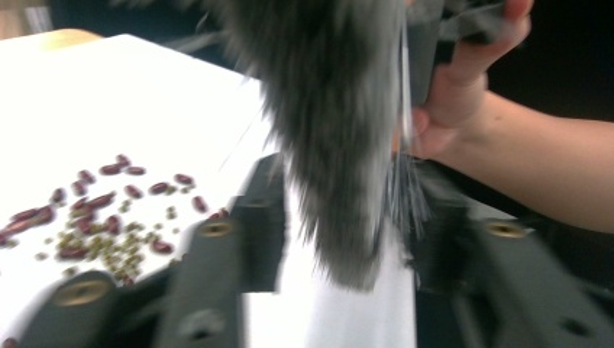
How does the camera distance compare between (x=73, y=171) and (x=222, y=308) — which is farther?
(x=73, y=171)

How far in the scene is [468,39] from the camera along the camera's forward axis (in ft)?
0.42

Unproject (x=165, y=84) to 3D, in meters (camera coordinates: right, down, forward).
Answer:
(-0.192, -0.121, 0.425)

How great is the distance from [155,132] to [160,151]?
0.04m

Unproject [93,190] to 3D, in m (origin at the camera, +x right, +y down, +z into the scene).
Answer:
(-0.174, 0.014, 0.254)

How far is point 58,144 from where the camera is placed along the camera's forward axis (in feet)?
0.94

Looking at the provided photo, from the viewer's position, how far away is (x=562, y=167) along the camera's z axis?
0.775ft

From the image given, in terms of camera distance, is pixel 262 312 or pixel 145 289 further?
pixel 262 312

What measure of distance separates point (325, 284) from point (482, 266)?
0.606ft

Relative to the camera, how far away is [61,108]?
0.33 meters

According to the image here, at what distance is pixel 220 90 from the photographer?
1.473 ft

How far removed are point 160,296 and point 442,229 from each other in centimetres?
6.7

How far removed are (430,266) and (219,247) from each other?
2.11 inches

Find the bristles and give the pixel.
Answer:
(333,145)

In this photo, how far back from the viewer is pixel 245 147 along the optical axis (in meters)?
0.35

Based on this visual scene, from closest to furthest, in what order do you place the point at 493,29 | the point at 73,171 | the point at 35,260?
the point at 493,29, the point at 35,260, the point at 73,171

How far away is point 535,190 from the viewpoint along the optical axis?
0.25m

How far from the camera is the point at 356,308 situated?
228 mm
